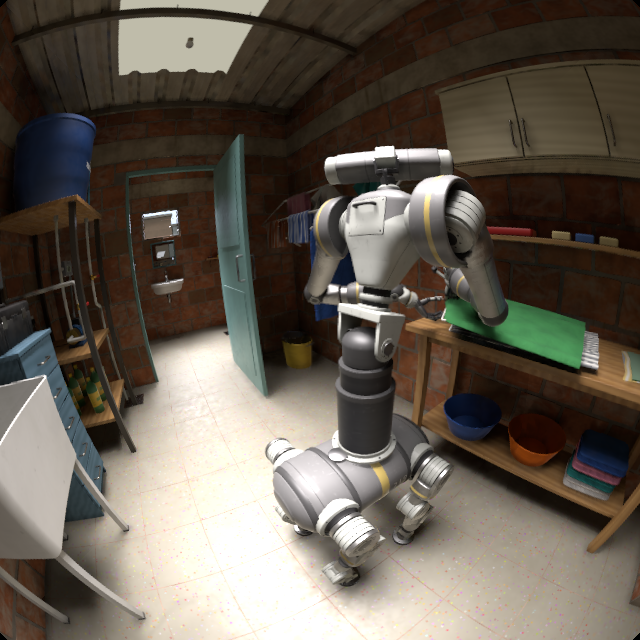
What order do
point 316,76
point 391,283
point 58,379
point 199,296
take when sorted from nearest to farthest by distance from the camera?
point 391,283 < point 58,379 < point 316,76 < point 199,296

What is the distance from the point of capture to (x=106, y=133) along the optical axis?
1514mm

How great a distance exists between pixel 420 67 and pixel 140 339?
10.304 feet

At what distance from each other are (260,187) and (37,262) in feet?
7.380

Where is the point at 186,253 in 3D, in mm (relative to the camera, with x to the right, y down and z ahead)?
(-2039, -1016, 3688)

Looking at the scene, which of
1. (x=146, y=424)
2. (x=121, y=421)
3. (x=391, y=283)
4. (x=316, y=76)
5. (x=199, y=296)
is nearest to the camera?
(x=391, y=283)

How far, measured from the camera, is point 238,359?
257.2 centimetres

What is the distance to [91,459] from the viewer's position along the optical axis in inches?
38.60

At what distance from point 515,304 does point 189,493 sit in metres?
1.832

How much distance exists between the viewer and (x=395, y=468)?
0.691m

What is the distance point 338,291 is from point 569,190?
117.2 cm

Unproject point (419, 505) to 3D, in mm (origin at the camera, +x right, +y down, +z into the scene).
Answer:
(319, 594, 681)

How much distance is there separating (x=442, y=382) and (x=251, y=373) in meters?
1.539

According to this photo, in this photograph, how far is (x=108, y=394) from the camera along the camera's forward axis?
1.230 metres

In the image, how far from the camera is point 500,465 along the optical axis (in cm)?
91.6

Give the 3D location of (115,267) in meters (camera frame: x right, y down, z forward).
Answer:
(-1.854, -0.476, 1.923)

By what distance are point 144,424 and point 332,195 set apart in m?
2.276

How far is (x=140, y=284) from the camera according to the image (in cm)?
337.8

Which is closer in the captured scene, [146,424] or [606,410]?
[606,410]

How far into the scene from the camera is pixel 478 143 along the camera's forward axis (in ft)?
2.736

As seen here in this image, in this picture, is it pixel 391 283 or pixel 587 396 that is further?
pixel 587 396

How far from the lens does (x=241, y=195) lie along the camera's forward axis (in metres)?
1.657
